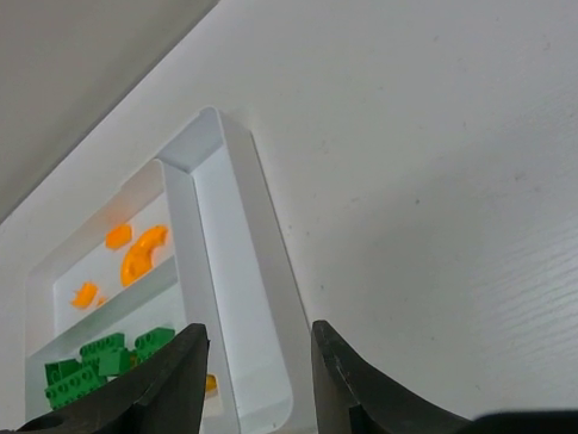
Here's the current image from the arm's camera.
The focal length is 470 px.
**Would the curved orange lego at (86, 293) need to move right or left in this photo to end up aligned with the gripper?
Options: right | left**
right

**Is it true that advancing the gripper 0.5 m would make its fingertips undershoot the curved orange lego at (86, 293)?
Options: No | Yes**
No

